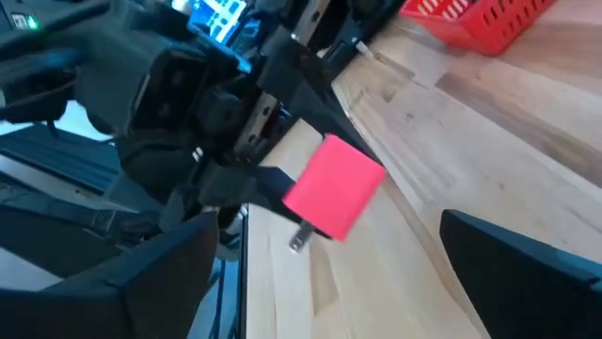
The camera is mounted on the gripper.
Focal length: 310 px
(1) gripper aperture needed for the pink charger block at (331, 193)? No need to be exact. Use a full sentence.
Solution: The breadth of the pink charger block at (331, 193) is about 31 millimeters.
